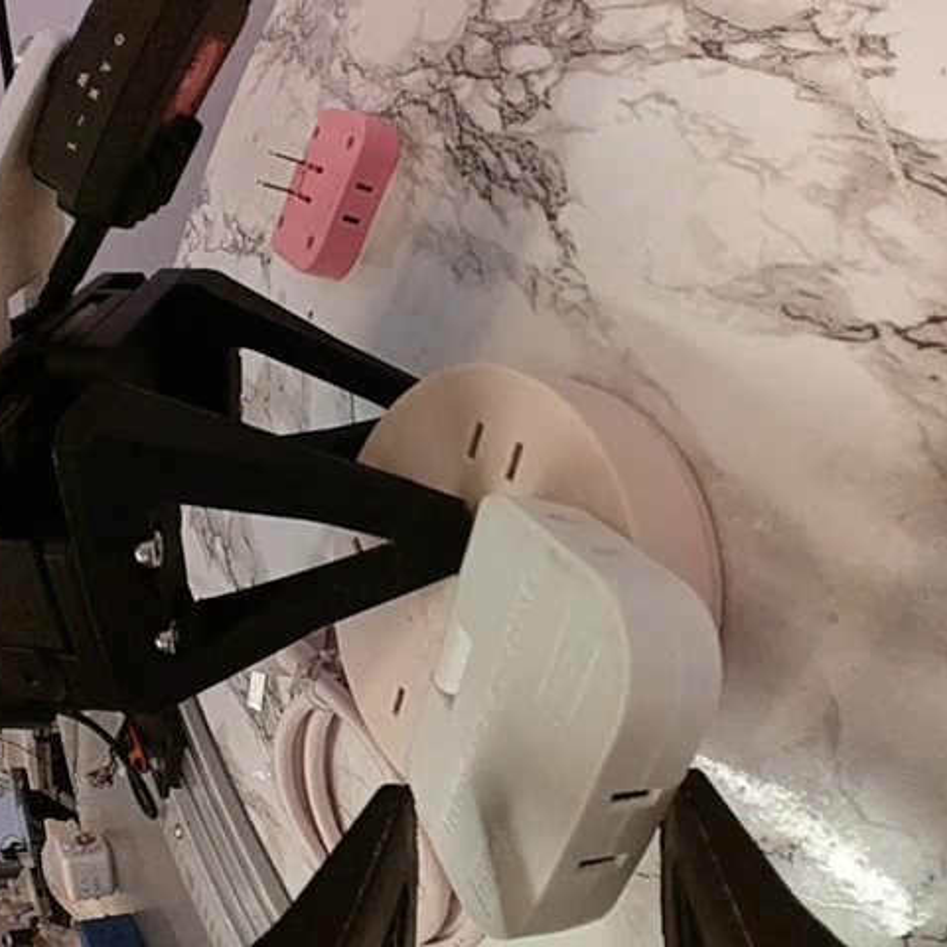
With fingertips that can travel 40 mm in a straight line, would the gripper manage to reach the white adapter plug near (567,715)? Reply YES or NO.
YES
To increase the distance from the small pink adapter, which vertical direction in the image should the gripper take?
down
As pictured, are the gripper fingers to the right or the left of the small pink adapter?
right
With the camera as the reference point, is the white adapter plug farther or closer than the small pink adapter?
closer
